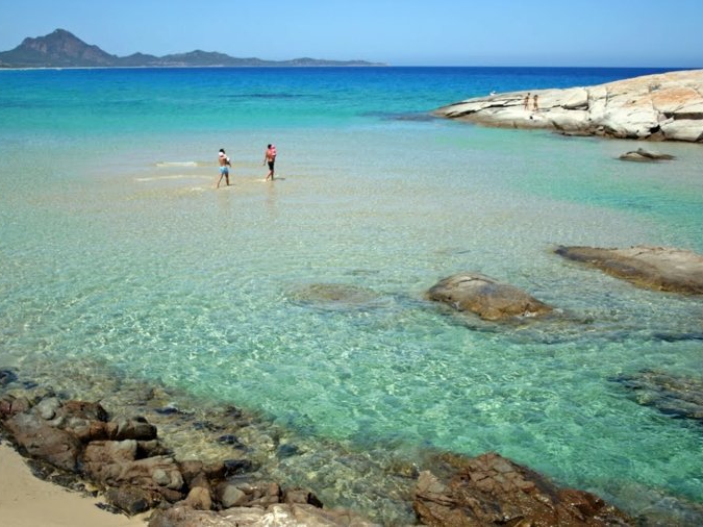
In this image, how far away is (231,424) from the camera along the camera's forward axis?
9.16 meters

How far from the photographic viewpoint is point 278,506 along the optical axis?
6653 millimetres

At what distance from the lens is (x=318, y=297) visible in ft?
45.6

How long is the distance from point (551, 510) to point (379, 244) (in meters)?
11.5

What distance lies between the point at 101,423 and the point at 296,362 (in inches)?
136

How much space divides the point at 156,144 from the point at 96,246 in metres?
22.8

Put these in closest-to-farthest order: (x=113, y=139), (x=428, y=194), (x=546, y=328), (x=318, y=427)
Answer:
1. (x=318, y=427)
2. (x=546, y=328)
3. (x=428, y=194)
4. (x=113, y=139)

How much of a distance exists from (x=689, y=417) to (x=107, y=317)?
9.48 metres

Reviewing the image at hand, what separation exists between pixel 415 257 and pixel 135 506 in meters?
10.8

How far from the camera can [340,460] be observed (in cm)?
836

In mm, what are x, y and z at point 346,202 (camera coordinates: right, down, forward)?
(-173, -2006, 23359)

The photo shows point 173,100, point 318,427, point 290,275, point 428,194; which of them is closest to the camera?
point 318,427

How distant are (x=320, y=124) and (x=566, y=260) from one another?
123 ft

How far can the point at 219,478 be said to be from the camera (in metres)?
7.68

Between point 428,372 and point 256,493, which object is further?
point 428,372

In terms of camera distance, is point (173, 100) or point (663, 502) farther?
point (173, 100)

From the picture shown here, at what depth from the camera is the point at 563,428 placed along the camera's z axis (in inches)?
362

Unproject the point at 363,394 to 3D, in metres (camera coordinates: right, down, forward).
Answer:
(0.18, 1.86, 10.07)

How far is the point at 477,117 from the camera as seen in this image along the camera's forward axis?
179 feet

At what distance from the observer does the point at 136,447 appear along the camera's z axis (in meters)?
7.86

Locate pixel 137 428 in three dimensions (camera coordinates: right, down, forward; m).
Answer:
(-2.51, 1.94, 8.32)

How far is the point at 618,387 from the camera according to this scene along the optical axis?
10262 millimetres

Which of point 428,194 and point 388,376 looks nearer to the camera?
point 388,376
